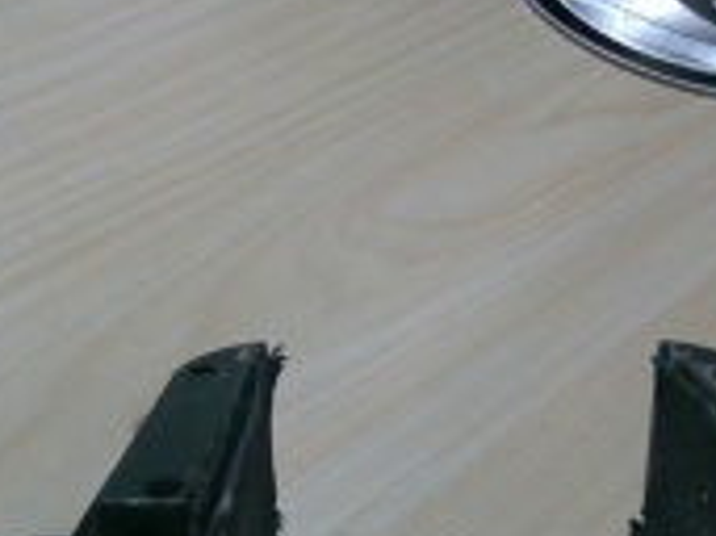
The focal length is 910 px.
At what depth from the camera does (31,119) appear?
0.262 m

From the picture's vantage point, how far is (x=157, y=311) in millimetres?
220

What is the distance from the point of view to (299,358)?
8.46 inches

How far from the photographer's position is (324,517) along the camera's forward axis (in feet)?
0.618

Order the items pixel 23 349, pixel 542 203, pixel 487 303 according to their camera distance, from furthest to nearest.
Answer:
1. pixel 542 203
2. pixel 487 303
3. pixel 23 349

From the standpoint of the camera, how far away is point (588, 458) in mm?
204

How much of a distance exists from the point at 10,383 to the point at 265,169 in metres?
0.092

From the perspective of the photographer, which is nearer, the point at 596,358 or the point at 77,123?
the point at 596,358

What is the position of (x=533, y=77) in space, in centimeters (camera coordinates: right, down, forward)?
(5.8, -6.2, 30.1)

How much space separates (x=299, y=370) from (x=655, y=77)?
6.65 inches

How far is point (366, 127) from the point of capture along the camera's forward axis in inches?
10.82

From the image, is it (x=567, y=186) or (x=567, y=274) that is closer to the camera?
(x=567, y=274)

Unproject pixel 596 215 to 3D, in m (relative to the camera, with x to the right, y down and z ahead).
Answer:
(0.068, -0.015, 0.259)

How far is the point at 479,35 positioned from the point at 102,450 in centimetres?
19.3

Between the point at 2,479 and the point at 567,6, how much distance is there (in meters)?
0.238

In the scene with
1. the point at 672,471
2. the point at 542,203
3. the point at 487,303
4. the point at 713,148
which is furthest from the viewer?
the point at 713,148

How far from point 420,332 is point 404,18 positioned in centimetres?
13.5

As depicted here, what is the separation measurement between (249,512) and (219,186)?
0.572 ft

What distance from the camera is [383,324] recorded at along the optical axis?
0.225 meters

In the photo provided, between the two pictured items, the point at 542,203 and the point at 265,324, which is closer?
the point at 265,324

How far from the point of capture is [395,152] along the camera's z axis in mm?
268

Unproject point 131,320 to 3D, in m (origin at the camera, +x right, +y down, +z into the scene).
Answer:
(-0.053, 0.013, 0.218)

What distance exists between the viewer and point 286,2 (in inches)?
12.35
